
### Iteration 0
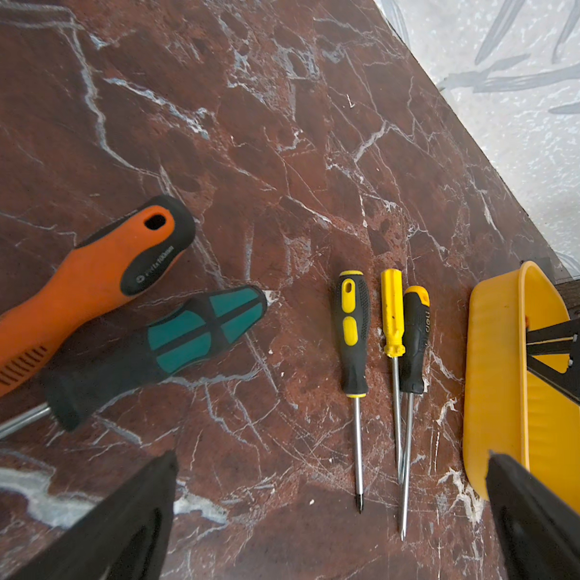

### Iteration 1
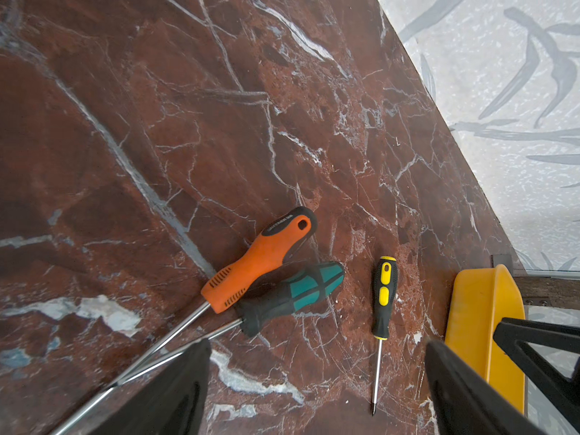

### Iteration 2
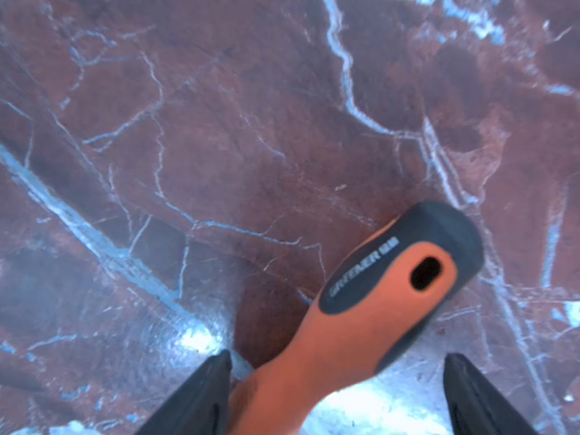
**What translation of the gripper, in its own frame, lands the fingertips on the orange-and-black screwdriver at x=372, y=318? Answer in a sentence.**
To bring the fingertips to the orange-and-black screwdriver at x=372, y=318, the gripper must move 1.0 cm to the right, 2.7 cm up and 0.5 cm back.

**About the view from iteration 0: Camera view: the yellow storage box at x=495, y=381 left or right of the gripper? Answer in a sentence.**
The lateral correction needed for the yellow storage box at x=495, y=381 is to the right.

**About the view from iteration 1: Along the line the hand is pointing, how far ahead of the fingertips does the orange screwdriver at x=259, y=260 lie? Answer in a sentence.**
Along the tool axis, the orange screwdriver at x=259, y=260 sits beyond the tool tip by 8.1 cm.

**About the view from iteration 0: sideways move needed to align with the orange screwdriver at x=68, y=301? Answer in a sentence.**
With respect to the gripper tips, the lateral displacement of the orange screwdriver at x=68, y=301 is 10.1 cm to the left.

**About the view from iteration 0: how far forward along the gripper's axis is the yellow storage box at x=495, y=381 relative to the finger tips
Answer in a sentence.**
Projected onto the approach axis, the distance from the fingertips to the yellow storage box at x=495, y=381 comes to 18.0 cm.

